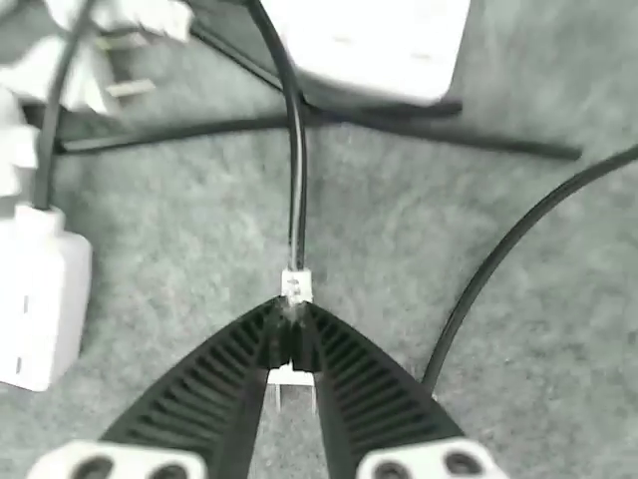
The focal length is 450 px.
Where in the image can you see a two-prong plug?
(289, 377)

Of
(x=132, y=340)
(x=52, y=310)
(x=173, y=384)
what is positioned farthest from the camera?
(x=132, y=340)

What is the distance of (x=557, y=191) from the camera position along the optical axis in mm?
150

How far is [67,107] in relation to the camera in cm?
14.6

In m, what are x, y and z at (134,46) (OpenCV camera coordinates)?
(-0.057, -0.059, 0.143)

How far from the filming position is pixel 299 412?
0.171 metres

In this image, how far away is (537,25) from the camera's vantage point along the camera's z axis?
14.2cm

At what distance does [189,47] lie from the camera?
14.3 centimetres

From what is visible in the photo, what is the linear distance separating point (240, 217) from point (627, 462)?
178 millimetres

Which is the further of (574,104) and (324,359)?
(574,104)

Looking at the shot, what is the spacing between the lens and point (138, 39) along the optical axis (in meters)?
0.142

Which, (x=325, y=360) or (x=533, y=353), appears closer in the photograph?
(x=325, y=360)

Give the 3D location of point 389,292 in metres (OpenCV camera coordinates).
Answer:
(0.027, 0.020, 0.161)

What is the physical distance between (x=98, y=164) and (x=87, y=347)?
2.64 inches

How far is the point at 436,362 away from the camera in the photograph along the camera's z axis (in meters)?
0.163

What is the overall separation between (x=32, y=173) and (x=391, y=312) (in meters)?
0.127

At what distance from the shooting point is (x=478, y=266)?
0.521 ft

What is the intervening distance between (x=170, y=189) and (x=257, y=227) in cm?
3.2
